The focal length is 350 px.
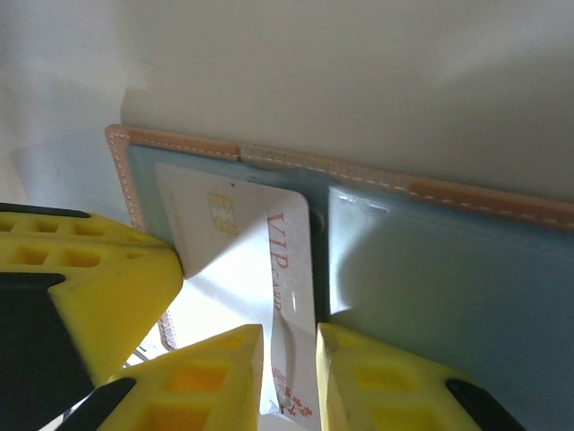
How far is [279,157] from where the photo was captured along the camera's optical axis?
0.273 ft

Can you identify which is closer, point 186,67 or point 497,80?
point 497,80

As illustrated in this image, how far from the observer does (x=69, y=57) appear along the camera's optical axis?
11.9 centimetres

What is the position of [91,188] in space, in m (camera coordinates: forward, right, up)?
(0.153, -0.085, 0.012)

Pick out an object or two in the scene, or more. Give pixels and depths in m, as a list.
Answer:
- pale white plastic credit card [238,256]: 0.100 m

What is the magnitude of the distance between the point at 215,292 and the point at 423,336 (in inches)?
2.53

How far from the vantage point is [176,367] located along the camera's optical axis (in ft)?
0.23

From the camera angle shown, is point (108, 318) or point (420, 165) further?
point (108, 318)

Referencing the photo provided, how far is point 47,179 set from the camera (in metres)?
0.18

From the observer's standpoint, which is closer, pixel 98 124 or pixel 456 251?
pixel 456 251

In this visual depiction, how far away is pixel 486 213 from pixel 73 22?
128mm

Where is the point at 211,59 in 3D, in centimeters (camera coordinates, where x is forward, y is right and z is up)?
(8.5, -1.8, 3.8)

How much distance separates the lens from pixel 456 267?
0.07 metres

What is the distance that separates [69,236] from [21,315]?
3.0 cm

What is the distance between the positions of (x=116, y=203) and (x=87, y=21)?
68 millimetres

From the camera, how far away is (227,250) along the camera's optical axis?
3.99 inches

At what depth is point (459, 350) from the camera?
74mm

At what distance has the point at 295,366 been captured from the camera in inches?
4.13
